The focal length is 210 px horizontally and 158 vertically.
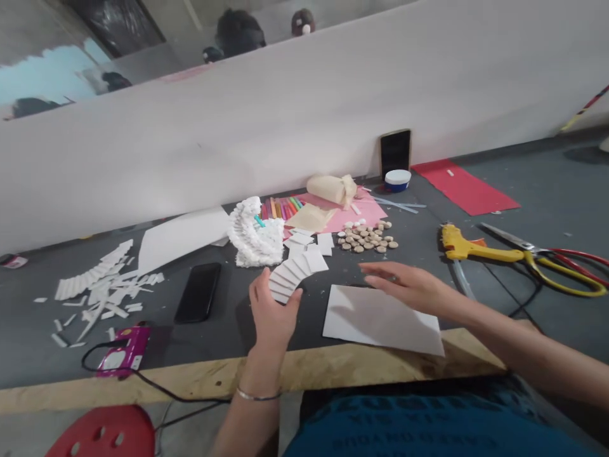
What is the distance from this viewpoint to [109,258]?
59.2 cm

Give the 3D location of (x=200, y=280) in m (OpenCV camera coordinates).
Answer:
(-0.247, 0.163, 0.472)

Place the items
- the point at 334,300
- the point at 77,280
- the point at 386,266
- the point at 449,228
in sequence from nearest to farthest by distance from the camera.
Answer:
the point at 386,266
the point at 334,300
the point at 449,228
the point at 77,280

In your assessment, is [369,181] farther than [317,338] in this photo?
Yes

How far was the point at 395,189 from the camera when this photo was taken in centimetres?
58.0

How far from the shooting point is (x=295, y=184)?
25.61 inches

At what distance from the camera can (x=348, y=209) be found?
1.829 ft

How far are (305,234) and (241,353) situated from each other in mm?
337

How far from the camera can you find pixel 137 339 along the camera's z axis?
1.252ft

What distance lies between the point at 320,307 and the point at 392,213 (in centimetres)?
34.0

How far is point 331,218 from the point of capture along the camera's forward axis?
540 mm

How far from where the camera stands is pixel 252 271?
0.484m

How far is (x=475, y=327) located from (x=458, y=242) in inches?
9.25

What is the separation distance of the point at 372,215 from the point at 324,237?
0.474 ft

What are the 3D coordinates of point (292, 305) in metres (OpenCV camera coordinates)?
(-0.020, 0.170, 0.337)

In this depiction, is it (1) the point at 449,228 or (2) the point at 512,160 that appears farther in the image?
(2) the point at 512,160

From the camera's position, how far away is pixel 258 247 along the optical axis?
1.560ft

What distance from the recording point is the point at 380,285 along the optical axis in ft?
0.966

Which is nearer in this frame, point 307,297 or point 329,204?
point 307,297

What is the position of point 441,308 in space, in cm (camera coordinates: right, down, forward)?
(16.5, 12.7, 25.2)

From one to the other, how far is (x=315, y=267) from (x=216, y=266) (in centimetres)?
27.8

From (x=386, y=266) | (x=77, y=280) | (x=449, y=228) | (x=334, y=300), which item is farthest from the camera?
(x=77, y=280)

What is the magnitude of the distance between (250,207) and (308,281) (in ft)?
0.814
